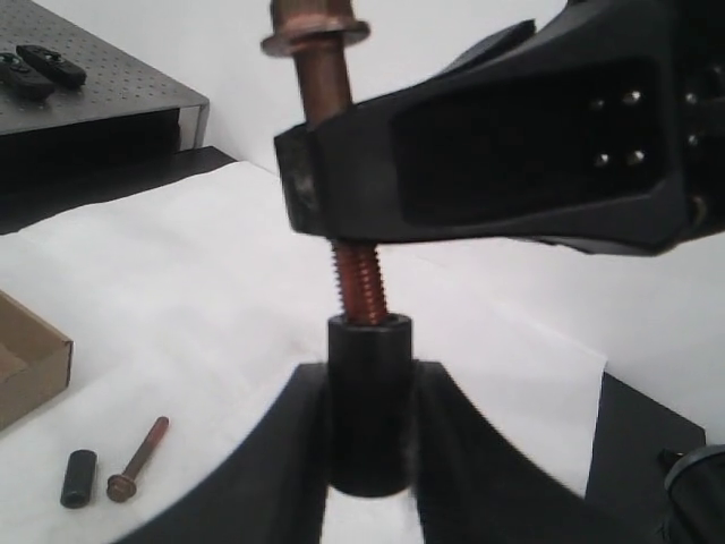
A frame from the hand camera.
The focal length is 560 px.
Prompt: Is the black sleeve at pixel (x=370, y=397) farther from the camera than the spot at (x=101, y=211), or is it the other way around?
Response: The spot at (x=101, y=211).

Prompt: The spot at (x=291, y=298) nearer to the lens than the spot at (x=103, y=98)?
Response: Yes.

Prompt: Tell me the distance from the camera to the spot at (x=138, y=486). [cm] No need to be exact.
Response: 38 centimetres.

